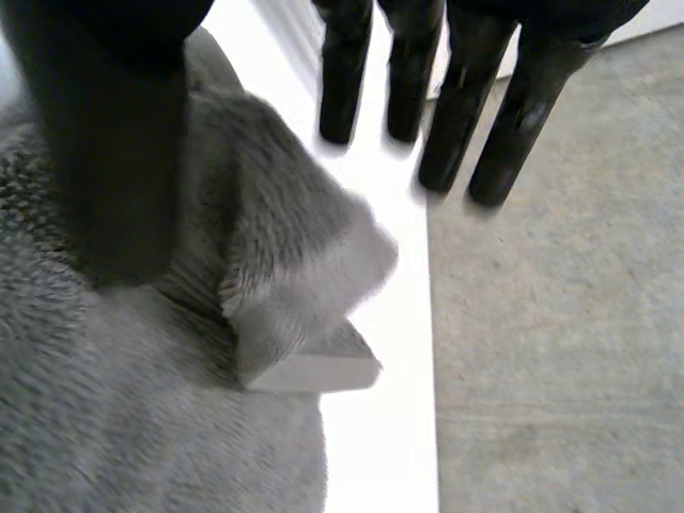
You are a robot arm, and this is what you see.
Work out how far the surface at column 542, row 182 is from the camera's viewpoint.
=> 64.4 cm
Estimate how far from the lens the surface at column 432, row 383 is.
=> 57.0 cm
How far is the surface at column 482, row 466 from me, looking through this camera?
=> 51.4 cm
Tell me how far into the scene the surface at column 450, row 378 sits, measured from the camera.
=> 57.6 cm
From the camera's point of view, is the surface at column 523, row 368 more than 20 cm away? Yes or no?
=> yes
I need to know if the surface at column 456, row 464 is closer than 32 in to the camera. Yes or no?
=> yes
